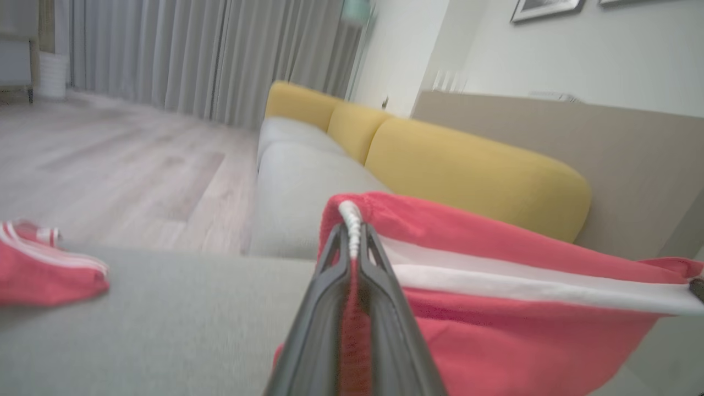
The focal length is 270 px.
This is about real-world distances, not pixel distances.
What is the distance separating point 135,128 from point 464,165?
2546 mm

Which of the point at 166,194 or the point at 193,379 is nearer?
the point at 193,379

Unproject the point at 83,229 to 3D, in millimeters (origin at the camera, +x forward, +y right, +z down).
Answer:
(916, -961, 72)

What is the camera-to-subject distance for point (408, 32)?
7.110 ft

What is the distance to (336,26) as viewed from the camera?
3.32 m

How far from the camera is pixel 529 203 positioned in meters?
0.72

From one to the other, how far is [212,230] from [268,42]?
2961 millimetres

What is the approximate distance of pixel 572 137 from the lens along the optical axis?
89.3cm

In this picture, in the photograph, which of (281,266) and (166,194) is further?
(166,194)

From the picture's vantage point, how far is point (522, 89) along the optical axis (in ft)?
4.62

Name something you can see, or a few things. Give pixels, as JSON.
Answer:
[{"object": "red garment", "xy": [494, 307]}]

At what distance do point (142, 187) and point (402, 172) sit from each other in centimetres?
129.6

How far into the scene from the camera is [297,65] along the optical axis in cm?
338.4

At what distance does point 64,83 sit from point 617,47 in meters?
3.93

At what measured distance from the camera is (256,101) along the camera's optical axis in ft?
11.23

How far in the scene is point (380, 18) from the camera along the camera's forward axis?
2814mm

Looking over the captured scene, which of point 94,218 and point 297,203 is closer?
point 297,203

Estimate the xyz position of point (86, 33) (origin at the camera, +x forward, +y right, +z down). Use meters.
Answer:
(2.684, -2.869, -1.903)
